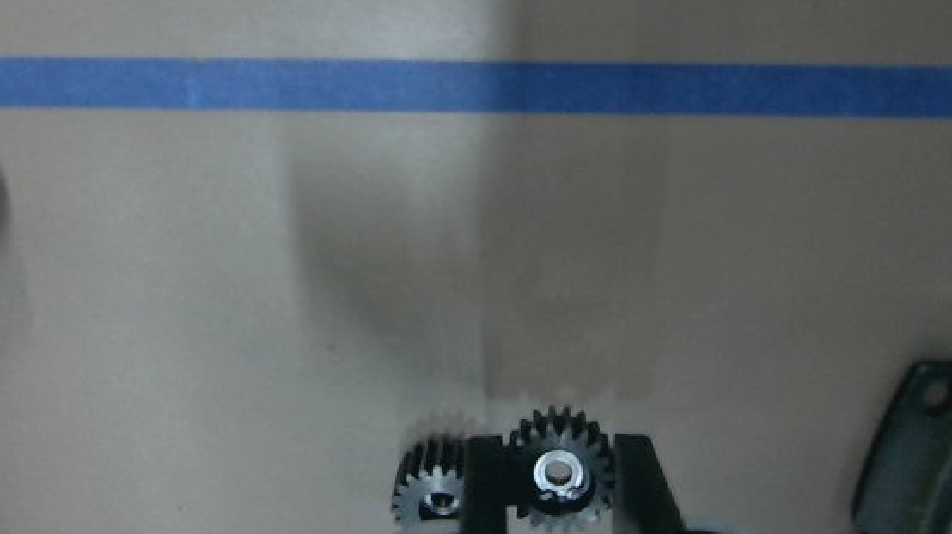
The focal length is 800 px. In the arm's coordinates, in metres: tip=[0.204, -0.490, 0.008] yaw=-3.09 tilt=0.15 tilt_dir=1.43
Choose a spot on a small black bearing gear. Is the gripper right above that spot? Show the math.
Small black bearing gear: pixel (555, 467)
Spot straight below the gripper: (557, 486)
Error right in the image ≈ -0.001 m
Error up in the image ≈ 0.007 m
Image right, in the arm's axes = (cos(yaw), sin(yaw)) = (cos(-3.09), sin(-3.09)) = (-0.999, -0.052)
Image up, in the arm's axes = (-sin(yaw), cos(yaw)) = (0.052, -0.999)
Move = error right × image right + error up × image up = -0.001 × (-0.999, -0.052) + 0.007 × (0.052, -0.999) = (0.001, -0.007) m
Target = tip + move = (0.204, -0.490) + (0.001, -0.007) = (0.205, -0.497) m
Length of the move = √(0.001² + (-0.007)²) = 0.007 m
Lined up (within 0.02 m)? 0.007 < 0.02, so yes
